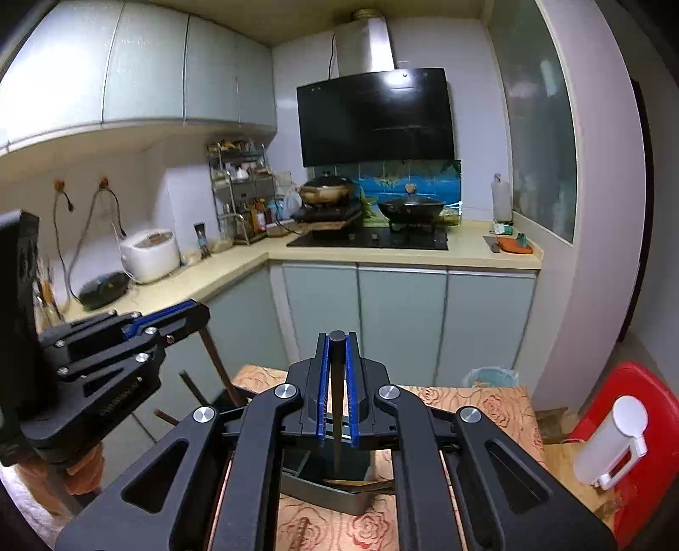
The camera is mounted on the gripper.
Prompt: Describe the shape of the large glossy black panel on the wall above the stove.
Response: It is a wide rectangle.

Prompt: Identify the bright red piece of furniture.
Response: a chair

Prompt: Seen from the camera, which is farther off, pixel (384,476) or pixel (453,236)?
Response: pixel (453,236)

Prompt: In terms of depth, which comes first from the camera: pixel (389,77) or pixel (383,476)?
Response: pixel (383,476)

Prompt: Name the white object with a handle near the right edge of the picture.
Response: a pitcher

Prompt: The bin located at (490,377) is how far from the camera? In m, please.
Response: 0.973

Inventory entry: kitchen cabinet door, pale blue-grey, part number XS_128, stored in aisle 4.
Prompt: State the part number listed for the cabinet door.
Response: XS_128

